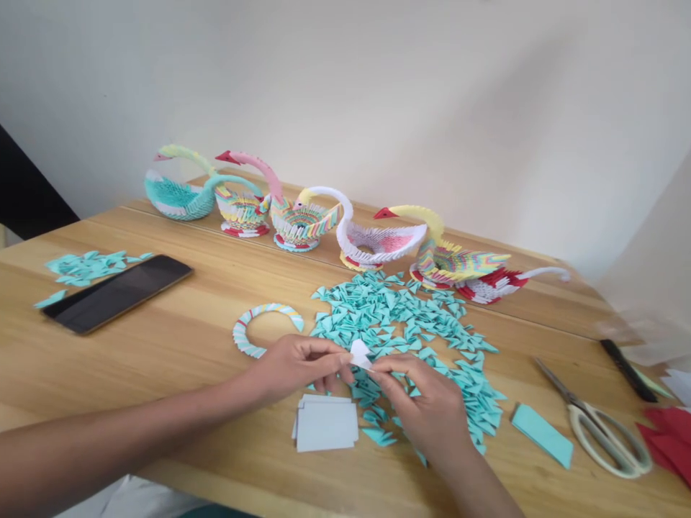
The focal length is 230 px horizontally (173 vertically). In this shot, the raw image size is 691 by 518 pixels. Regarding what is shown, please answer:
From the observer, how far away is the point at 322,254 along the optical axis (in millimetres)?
493

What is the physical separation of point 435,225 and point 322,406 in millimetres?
379

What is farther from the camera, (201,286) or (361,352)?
(201,286)

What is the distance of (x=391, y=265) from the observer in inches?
20.96

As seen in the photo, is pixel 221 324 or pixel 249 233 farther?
pixel 249 233

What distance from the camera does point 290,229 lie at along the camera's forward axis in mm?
418

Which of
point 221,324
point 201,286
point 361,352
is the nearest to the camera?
point 361,352

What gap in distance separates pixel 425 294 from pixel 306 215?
0.333m

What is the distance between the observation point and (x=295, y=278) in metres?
0.417

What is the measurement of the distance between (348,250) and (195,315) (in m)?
0.280

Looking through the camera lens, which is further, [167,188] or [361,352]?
[167,188]

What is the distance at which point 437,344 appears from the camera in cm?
38.8

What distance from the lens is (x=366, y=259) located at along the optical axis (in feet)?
1.426

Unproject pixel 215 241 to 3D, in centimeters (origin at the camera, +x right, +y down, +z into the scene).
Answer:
(-26.6, -4.9, 44.1)

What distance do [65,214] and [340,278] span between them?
1165 millimetres

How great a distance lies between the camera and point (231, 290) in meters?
0.360

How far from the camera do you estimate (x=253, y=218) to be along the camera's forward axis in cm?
43.6

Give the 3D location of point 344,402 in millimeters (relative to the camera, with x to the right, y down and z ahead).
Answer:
(-1, 232, 279)

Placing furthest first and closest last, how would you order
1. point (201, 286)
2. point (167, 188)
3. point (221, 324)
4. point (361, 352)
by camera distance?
point (167, 188)
point (201, 286)
point (221, 324)
point (361, 352)

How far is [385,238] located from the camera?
1.598ft

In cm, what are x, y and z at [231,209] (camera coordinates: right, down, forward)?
(-21.8, -12.7, 41.5)

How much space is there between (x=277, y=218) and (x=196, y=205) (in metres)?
0.165

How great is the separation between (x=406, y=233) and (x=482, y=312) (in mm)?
263
